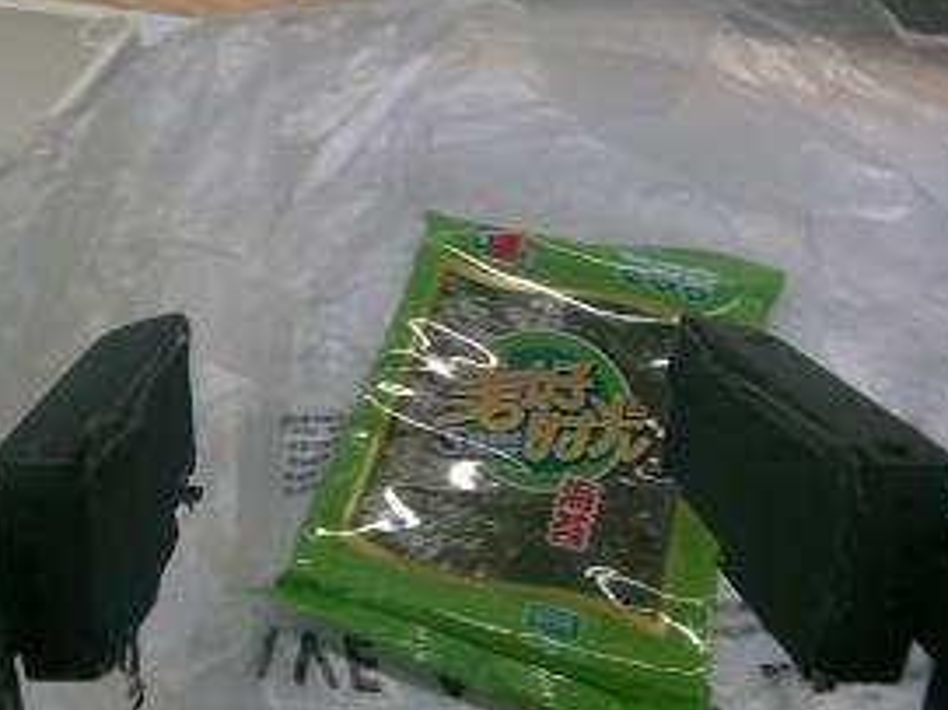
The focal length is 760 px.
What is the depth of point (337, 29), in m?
0.188
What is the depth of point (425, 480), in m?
0.210
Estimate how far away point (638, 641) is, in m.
0.179
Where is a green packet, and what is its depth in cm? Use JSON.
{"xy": [508, 554], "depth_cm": 19.7}
